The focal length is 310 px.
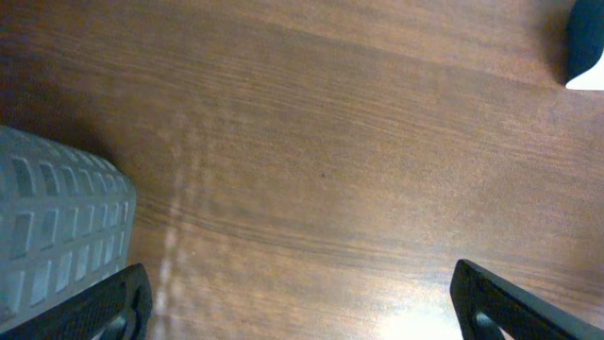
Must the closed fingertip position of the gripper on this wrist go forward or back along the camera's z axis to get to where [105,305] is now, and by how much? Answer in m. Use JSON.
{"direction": "back", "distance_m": 0.021}

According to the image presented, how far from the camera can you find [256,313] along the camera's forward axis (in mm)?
366

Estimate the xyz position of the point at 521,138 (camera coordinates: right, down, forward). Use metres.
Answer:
(0.286, -0.043, 0.398)

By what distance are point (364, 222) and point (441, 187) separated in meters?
0.108

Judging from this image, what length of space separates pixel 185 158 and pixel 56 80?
0.603ft

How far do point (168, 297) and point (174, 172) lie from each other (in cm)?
14.8

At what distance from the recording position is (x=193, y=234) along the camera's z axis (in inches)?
14.46

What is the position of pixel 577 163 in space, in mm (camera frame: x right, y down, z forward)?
(361, -9, 400)

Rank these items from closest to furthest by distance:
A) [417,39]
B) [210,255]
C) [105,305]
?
[105,305]
[210,255]
[417,39]

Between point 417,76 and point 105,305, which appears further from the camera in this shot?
point 417,76

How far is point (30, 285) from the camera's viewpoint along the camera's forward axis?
0.196m

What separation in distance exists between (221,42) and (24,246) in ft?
0.969

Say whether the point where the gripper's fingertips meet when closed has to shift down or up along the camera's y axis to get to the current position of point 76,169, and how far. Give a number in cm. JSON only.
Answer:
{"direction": "up", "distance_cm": 3.5}

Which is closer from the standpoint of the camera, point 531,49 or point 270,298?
point 270,298

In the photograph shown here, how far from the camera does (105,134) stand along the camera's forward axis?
0.368 meters

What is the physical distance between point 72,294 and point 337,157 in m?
0.292

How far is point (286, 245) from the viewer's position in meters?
0.373

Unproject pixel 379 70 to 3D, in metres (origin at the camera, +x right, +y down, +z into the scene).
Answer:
(0.098, -0.129, 0.393)

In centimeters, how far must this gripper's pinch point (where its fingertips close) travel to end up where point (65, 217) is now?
21.7

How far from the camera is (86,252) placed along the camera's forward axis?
0.854ft

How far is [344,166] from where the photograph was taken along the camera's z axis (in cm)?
38.2

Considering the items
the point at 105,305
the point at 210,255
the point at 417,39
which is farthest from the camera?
the point at 417,39

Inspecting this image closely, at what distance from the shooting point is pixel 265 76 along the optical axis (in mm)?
384

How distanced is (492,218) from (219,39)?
16.32 inches

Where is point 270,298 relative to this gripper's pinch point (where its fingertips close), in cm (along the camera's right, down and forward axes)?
(-3.9, 12.0, 27.3)

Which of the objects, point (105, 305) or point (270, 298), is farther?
point (270, 298)

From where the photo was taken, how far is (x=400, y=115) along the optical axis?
39.1 cm
